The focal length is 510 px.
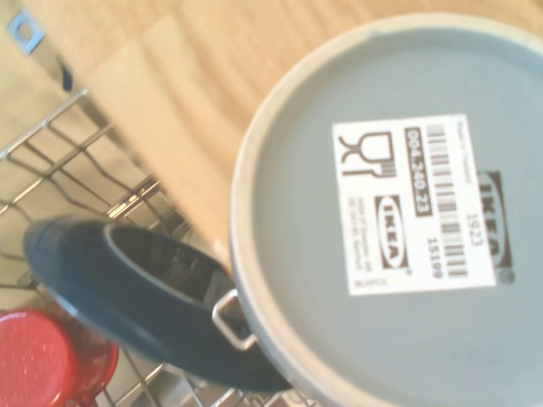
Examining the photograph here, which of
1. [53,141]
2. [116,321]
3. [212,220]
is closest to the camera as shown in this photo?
[212,220]

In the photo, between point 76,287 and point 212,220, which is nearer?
point 212,220

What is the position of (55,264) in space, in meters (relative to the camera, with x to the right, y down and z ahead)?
(-0.125, 0.033, 0.287)

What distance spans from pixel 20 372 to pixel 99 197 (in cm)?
13.7

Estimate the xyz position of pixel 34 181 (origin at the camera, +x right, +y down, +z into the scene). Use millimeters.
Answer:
(-178, -18, 373)

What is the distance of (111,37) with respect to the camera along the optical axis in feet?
0.652

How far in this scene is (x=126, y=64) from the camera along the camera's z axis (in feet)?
0.644

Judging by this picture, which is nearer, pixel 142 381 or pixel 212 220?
pixel 212 220

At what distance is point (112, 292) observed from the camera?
0.280m

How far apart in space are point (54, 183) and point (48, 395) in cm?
15.1

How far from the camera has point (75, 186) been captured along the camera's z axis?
391 mm

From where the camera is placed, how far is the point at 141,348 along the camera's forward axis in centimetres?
26.7

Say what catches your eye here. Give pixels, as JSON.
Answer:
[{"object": "white barcode label", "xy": [419, 204]}]

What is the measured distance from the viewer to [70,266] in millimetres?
286

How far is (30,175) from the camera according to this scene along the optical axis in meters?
0.372

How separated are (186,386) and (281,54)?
0.330 meters

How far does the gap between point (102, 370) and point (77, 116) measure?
203mm

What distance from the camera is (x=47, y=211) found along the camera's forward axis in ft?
1.265
